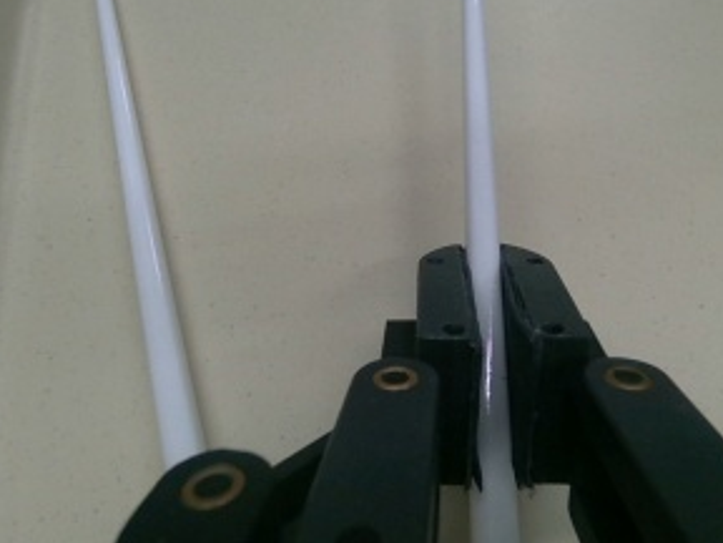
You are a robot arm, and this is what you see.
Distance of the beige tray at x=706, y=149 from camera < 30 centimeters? Yes.
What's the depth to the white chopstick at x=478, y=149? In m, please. 0.13 meters.
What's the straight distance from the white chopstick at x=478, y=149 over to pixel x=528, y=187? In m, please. 0.02 meters.
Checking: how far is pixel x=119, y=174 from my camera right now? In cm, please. 14 centimeters.
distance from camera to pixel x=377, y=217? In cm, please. 13 centimeters.
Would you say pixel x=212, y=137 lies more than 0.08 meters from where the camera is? Yes.
